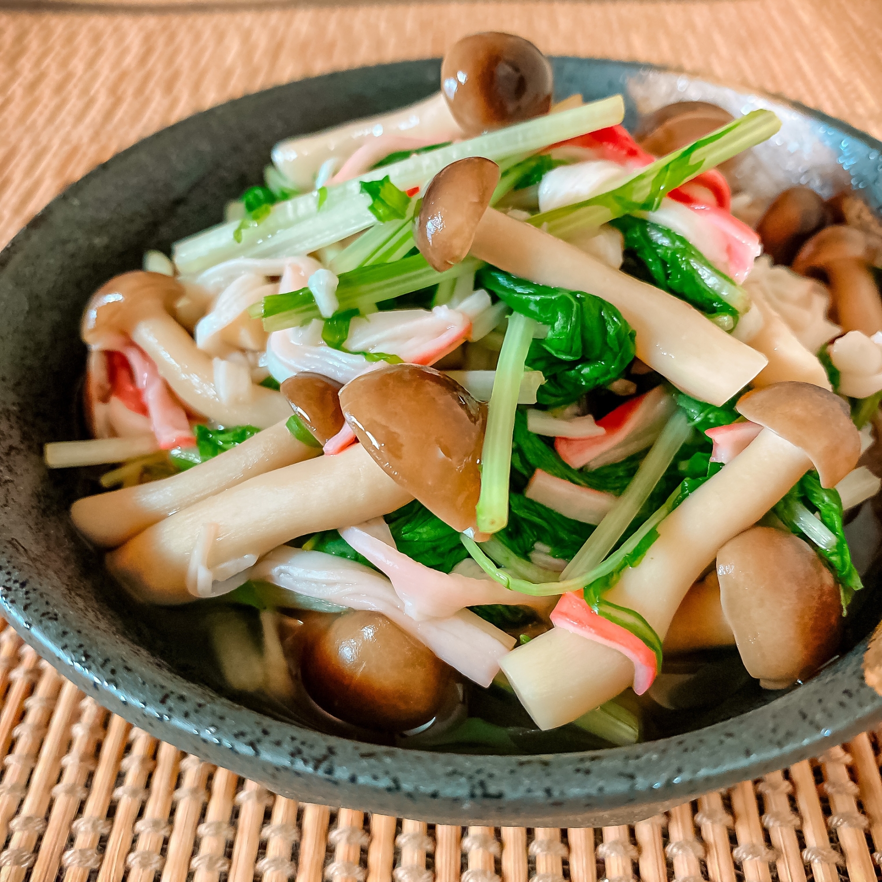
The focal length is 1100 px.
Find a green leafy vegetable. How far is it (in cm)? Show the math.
Pixel: (502, 425)
Edge pixels: (486, 531), (517, 312)
Size in the image = sqrt((517 - 486)^2 + (531 - 312)^2) = 221 px
True size: about 2.6 cm
Distance = focal length * true size / size in the image = 1100 * 2.6 / 221 = 12.9 cm
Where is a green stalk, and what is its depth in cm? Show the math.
Pixel: (405, 173)
Edge pixels: (179, 264), (620, 102)
Size in the image = sqrt((620 - 179)^2 + (264 - 102)^2) = 470 px
True size: about 6.6 cm
Distance = focal length * true size / size in the image = 1100 * 6.6 / 470 = 15.4 cm
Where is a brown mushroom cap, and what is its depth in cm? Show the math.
Pixel: (779, 604)
Edge pixels: (754, 526), (801, 678)
Size in the image = sqrt((801 - 754)^2 + (678 - 526)^2) = 159 px
True size: about 1.8 cm
Distance = focal length * true size / size in the image = 1100 * 1.8 / 159 = 12.5 cm
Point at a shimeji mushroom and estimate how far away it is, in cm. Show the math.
Pixel: (689, 544)
Edge pixels: (528, 711), (835, 396)
Size in the image = sqrt((835 - 528)^2 + (711 - 396)^2) = 440 px
True size: about 5.2 cm
Distance = focal length * true size / size in the image = 1100 * 5.2 / 440 = 13.0 cm
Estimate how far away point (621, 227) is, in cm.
14.8
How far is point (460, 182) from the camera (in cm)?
12.9
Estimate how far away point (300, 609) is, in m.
0.15
